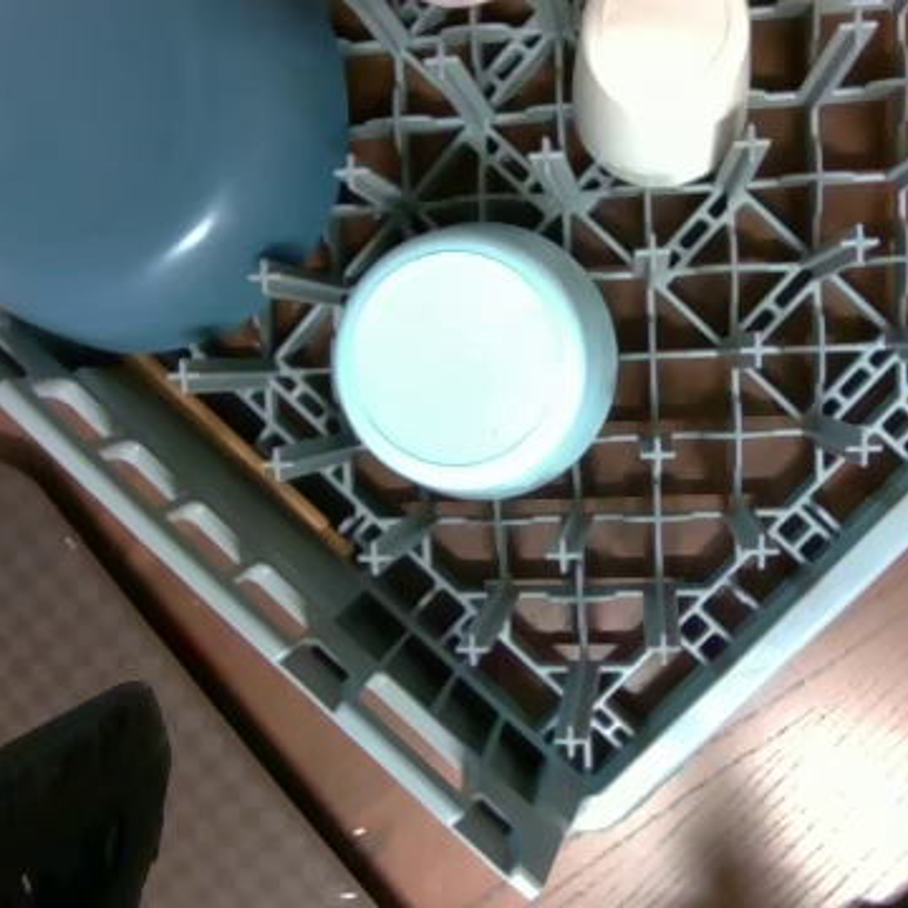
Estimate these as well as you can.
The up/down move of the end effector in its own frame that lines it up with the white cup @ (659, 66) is 75 mm up.
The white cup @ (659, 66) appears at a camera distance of 281 mm.
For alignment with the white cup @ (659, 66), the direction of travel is right.
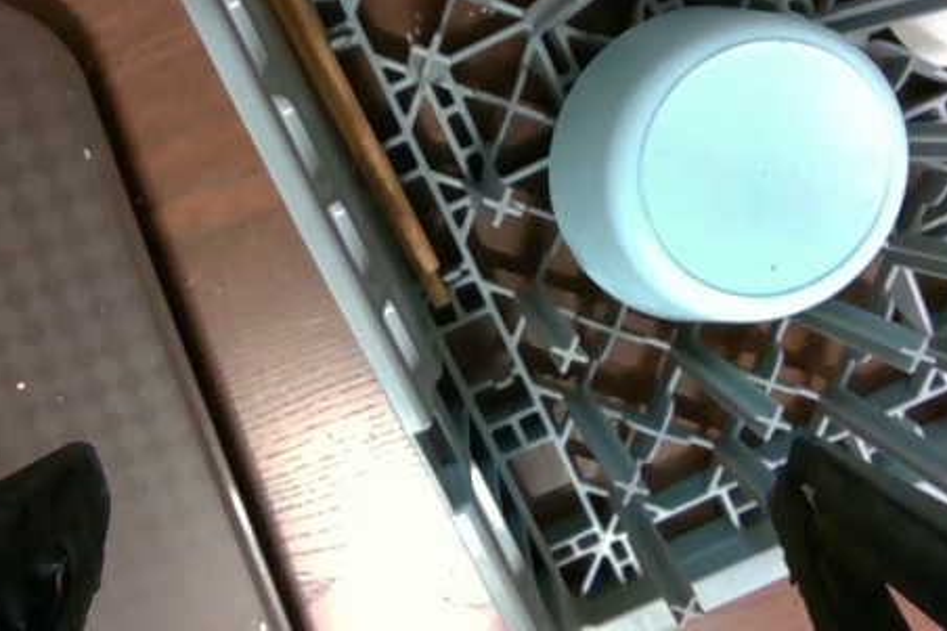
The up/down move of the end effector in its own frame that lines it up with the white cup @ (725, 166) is 7 mm up.
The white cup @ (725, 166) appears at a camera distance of 212 mm.
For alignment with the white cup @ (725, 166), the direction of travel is right.
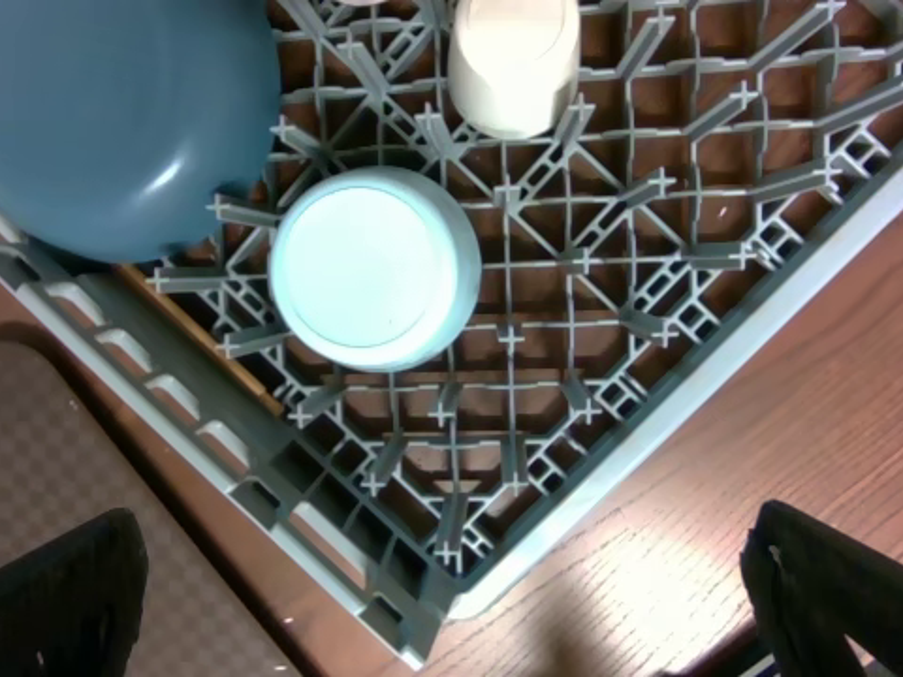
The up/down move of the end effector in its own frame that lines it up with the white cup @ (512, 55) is 72 mm up.
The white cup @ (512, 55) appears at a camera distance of 283 mm.
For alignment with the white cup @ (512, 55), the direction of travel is right.
